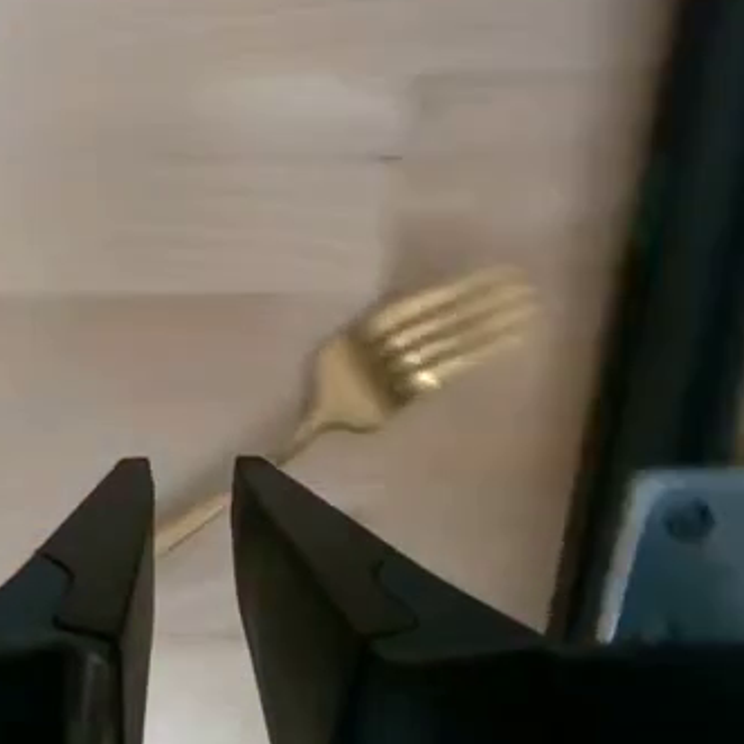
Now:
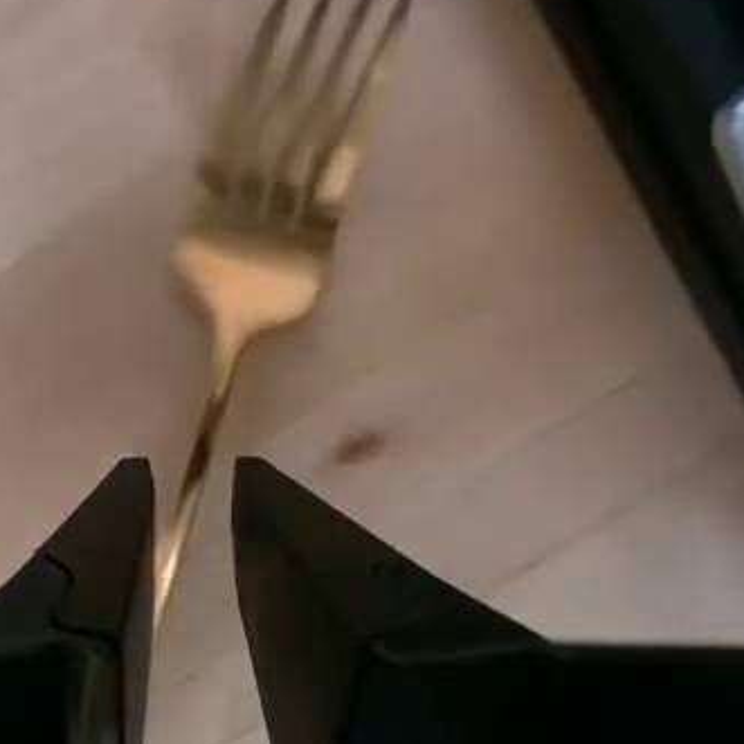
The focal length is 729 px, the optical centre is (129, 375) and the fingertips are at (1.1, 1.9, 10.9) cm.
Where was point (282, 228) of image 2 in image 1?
[381, 380]
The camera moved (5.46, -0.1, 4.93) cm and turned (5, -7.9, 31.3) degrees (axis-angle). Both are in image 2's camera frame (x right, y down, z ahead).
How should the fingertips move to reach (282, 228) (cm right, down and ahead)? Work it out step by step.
In image 1: (381, 380)
Lens distortion: small
Without the rotation = (381, 380) rotated by (-5, 7.9, -31.3) degrees = (474, 276)
Parallax in x = 474 - 282 = 192 px
Pixels from centre = 474 - 129 = 345 px
Depth = (focal length × move right - pixels from centre × move ahead) / parallax = (729 × 5.46 - 345 × 4.93) / 192 = (3980.34 - 1700.85) / 192 = 2279.49 / 192 = 11.9 cm
Right of the camera = (x - centre x) × depth / focal length = (282 - 129) × 11.9 / 729 = 2.5 cm
Down from the camera = (y - centre y) × depth / focal length = (228 - 375) × 11.9 / 729 = -2.4 cm
From the fingertips = (right, down, depth) - fingertips = (2.5, -2.4, 11.9) - (1.1, 1.9, 10.9) = (1.4, -4.3, 1.0) cm
Is that point where the fingertips would close? no
